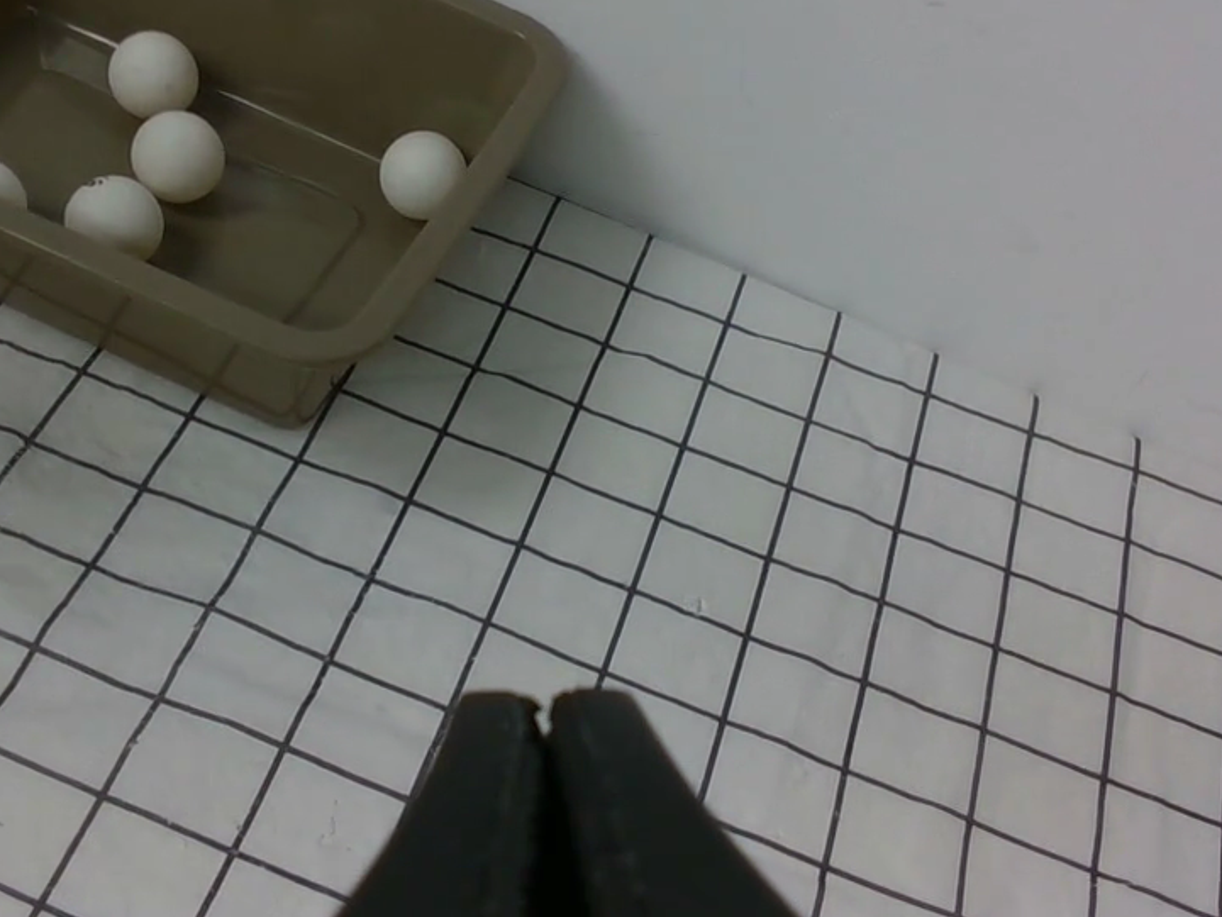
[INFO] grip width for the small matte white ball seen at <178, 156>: 0.039 m.
